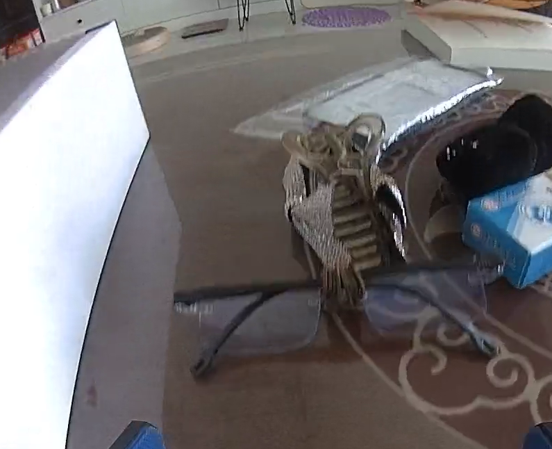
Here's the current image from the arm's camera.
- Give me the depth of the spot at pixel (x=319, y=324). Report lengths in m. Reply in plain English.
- Along the camera's viewing axis, the spot at pixel (x=319, y=324) is 0.179 meters out.
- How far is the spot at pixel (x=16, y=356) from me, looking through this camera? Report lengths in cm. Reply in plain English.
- Seen from the camera, the spot at pixel (x=16, y=356) lies at a depth of 13.2 centimeters.
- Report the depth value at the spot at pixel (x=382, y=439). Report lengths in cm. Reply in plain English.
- The spot at pixel (x=382, y=439) lies at roughly 13.6 centimeters from the camera.
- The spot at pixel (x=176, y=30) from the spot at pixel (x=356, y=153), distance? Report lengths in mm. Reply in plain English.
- Going straight from the spot at pixel (x=176, y=30) to the spot at pixel (x=356, y=153) covers 2767 millimeters.
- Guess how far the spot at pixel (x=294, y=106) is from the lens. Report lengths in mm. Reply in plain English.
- Relative to the camera, the spot at pixel (x=294, y=106) sits at a depth of 327 millimeters.
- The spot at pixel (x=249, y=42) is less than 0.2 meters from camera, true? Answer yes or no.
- no
